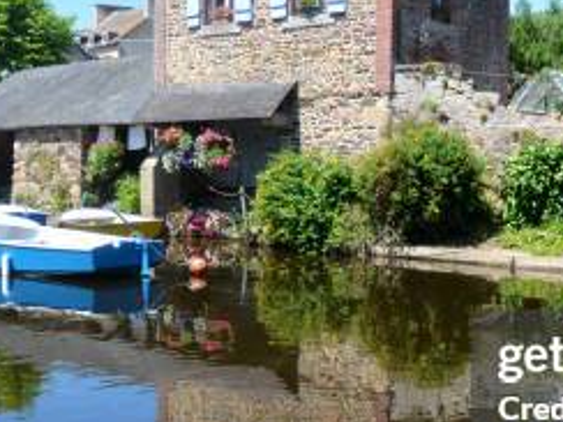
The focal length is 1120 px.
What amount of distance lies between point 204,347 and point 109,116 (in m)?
15.1

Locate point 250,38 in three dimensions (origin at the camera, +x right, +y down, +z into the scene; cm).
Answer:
(-68, -380, 2468)

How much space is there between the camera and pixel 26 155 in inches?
1127

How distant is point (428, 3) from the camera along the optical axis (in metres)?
23.1

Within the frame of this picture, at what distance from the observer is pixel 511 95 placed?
26077mm

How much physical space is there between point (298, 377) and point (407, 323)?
3332 millimetres

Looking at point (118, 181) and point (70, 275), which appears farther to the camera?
point (118, 181)

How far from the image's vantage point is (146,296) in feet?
52.8

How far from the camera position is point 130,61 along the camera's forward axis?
29239 millimetres

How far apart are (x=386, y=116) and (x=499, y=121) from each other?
2.28 meters

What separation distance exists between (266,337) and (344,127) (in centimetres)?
1105

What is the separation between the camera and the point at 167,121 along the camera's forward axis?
24.7 metres

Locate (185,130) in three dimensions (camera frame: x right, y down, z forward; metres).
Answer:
(-2.12, -1.80, 25.10)

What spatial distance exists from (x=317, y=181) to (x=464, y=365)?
450 inches

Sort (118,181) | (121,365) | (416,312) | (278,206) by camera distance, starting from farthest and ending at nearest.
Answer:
(118,181), (278,206), (416,312), (121,365)

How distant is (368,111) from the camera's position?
892 inches

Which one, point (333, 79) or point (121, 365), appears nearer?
point (121, 365)

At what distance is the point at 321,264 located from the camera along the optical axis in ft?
67.0

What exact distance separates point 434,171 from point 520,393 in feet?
35.4

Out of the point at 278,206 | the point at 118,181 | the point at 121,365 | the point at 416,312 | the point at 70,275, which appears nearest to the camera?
the point at 121,365

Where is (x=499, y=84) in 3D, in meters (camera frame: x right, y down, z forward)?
(4.93, -2.87, 25.07)

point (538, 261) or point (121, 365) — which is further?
point (538, 261)

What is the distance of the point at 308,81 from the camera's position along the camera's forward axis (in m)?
23.7
